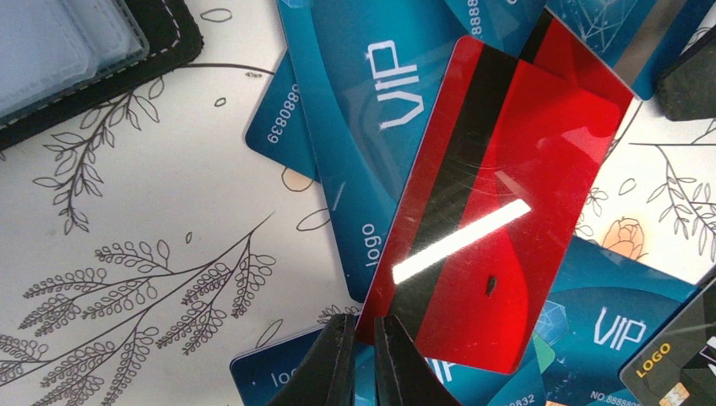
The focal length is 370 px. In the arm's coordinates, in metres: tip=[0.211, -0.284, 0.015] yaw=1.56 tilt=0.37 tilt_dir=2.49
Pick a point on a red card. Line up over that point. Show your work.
Red card: pixel (507, 212)
Where the gripper would land: (361, 324)
Gap right in the picture ≈ 0.043 m
Gap up in the picture ≈ 0.028 m
Picture right, in the arm's axes = (cos(yaw), sin(yaw)) = (cos(1.56), sin(1.56)) = (0.011, 1.000)
Picture up, in the arm's axes = (-sin(yaw), cos(yaw)) = (-1.000, 0.011)
Move = gap right · picture right + gap up · picture up = 0.043 · (0.011, 1.000) + 0.028 · (-1.000, 0.011) = (-0.028, 0.043) m
New position = tip + move = (0.211, -0.284) + (-0.028, 0.043) = (0.183, -0.241) m
Distance to move = √((-0.028)² + 0.043²) = 0.051 m
Lined up before moving (within 0.02 m)? 0.051 ≥ 0.02, so no
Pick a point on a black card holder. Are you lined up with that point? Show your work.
Black card holder: pixel (160, 37)
Where the gripper would land: (361, 324)
Gap right in the picture ≈ -0.044 m
Gap up in the picture ≈ 0.073 m
Picture right, in the arm's axes = (cos(yaw), sin(yaw)) = (cos(1.56), sin(1.56)) = (0.011, 1.000)
Picture up, in the arm's axes = (-sin(yaw), cos(yaw)) = (-1.000, 0.011)
Move = gap right · picture right + gap up · picture up = -0.044 · (0.011, 1.000) + 0.073 · (-1.000, 0.011) = (-0.073, -0.043) m
New position = tip + move = (0.211, -0.284) + (-0.073, -0.043) = (0.138, -0.327) m
Distance to move = √((-0.073)² + (-0.043)²) = 0.085 m
Lined up (within 0.02 m)? 0.085 ≥ 0.02, so no
